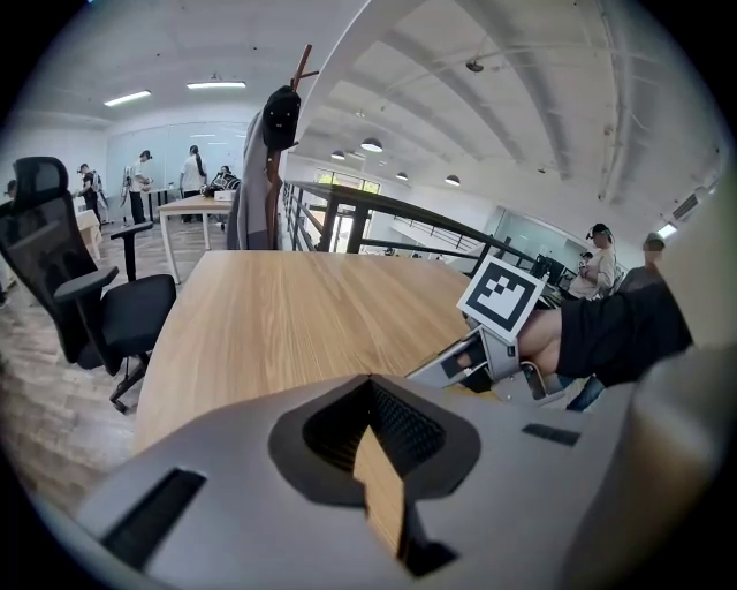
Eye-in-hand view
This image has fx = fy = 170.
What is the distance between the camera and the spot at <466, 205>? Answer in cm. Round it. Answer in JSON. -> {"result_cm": 500}
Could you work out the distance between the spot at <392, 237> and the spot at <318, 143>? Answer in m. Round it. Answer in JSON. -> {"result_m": 4.24}
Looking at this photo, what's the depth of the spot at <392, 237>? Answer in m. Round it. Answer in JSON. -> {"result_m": 6.56}
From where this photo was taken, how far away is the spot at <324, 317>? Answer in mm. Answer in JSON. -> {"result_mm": 347}
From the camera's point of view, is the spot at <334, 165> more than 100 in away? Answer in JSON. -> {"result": true}
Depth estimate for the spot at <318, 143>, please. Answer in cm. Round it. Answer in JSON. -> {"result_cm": 445}
